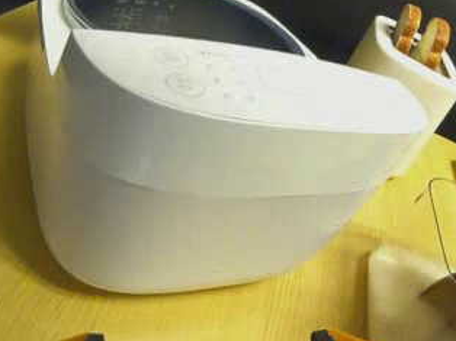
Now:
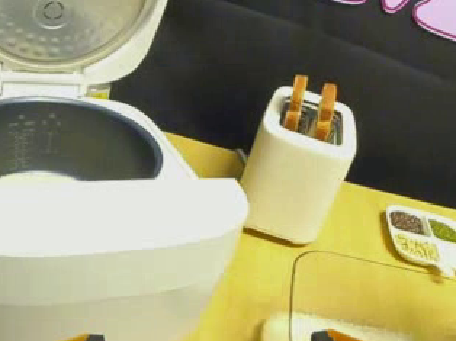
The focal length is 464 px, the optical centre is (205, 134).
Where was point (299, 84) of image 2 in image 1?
[410, 13]
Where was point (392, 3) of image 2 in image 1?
out of view
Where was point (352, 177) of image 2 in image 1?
hidden
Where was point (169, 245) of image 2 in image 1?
[367, 129]
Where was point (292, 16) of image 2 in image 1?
out of view
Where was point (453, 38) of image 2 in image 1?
out of view
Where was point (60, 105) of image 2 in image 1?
out of view
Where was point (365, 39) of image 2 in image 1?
out of view
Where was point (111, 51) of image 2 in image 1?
out of view
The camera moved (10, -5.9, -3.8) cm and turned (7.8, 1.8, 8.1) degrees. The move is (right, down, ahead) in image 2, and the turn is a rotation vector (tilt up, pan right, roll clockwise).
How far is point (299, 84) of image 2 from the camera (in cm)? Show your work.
Same point in image 1: (410, 13)
Lens distortion: too large to triangulate
Depth ≈ 58.9 cm
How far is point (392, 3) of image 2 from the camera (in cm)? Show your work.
Same point in image 1: out of view, so can't triangulate
Depth ≈ 75.5 cm
